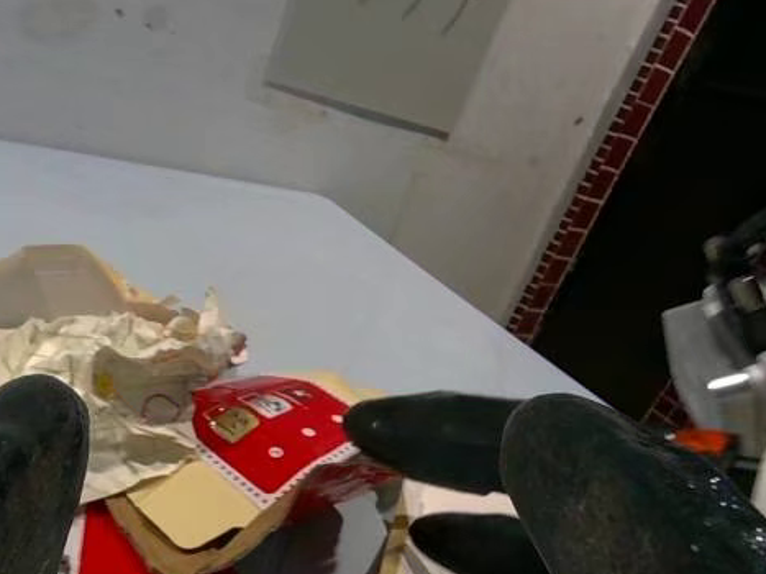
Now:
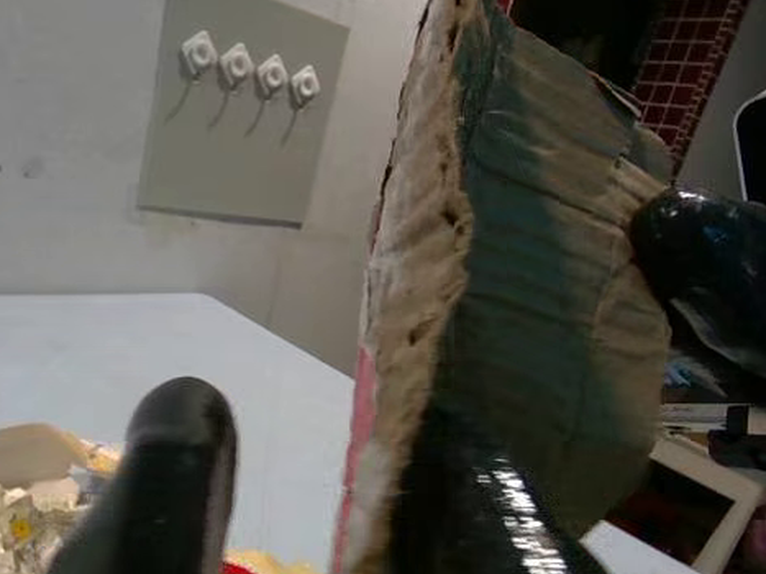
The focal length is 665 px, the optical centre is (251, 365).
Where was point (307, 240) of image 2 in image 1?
[452, 155]
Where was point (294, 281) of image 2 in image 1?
[427, 200]
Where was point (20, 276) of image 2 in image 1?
[127, 140]
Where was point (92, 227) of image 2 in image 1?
[212, 97]
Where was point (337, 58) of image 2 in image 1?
out of view
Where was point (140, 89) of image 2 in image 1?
out of view
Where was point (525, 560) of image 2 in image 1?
on the gripper
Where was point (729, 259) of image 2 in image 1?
moved
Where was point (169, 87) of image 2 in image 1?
out of view
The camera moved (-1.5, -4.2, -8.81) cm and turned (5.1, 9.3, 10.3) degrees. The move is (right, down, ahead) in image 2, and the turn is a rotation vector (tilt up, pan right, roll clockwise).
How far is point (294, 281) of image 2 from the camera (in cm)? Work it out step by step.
In image 1: (427, 200)
Lens distortion: small
Corrected for the turn = (427, 200) rotated by (-5.1, -9.3, -10.3) degrees = (288, 247)
Disparity in y = 247 - 281 = -34 px
Pixels from centre = 247 - 365 = -118 px
Depth = (focal length * move down - pixels from centre * move ahead) / disparity = (665 * (-4.2) - (-118) * (-8.81)) / (-34) = (-2793 - 1039.58) / (-34) = -3832.58 / (-34) = 112.7 cm
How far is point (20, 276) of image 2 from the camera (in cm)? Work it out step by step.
In image 1: (127, 140)
Lens distortion: small
Corrected for the turn = (127, 140) rotated by (-5.1, -9.3, -10.3) degrees = (-19, 231)
Disparity in y = 231 - 276 = -45 px
Pixels from centre = 231 - 365 = -134 px
Depth = (focal length * move down - pixels from centre * move ahead) / disparity = (665 * (-4.2) - (-134) * (-8.81)) / (-45) = (-2793 - 1180.54) / (-45) = -3973.54 / (-45) = 88.3 cm
